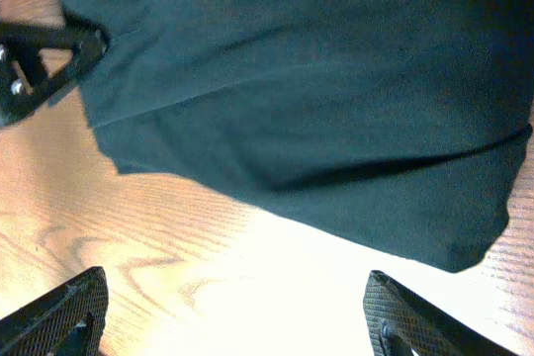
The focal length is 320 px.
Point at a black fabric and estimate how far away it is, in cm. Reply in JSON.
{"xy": [332, 108], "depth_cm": 17.2}
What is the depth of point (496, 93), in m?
0.137
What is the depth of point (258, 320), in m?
0.279
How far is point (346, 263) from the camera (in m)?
0.222
